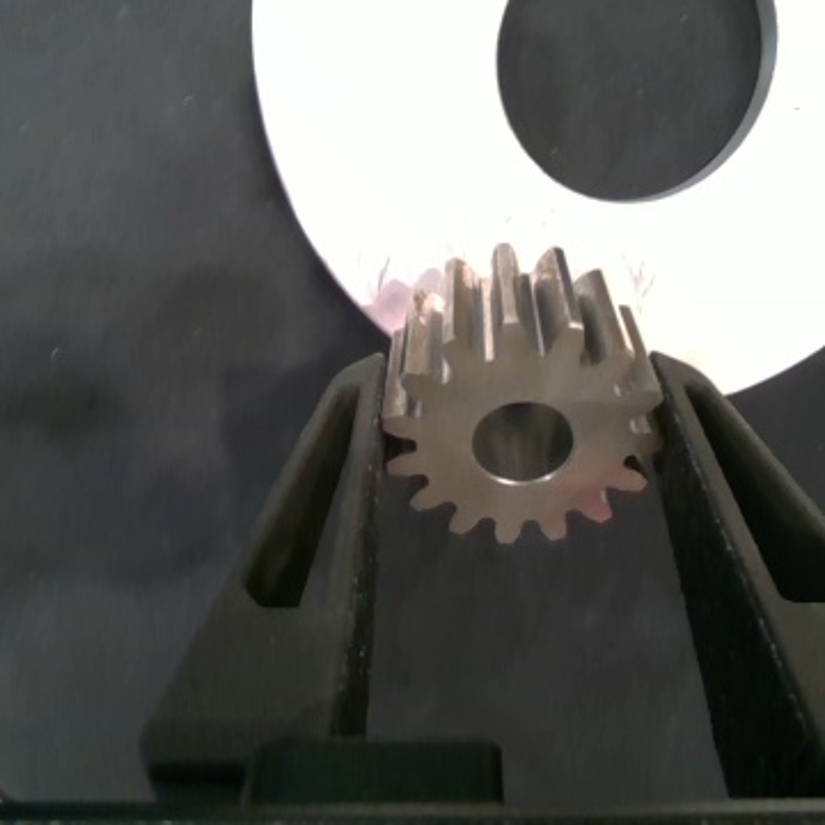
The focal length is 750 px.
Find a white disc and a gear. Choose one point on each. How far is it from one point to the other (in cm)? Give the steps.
White disc: pixel (752, 260), depth ≈ 14.5 cm
Gear: pixel (523, 386), depth ≈ 10.4 cm
Offset across the image ≈ 5.6 cm
Depth offset = 14.5 - 10.4 = 4.1 cm
Straight-line distance = √(offset across the image² + depth offset²) = √(5.6² + 4.1²) = 6.9 cm
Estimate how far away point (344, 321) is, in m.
0.158
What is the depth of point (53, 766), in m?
0.207
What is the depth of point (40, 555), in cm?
18.1
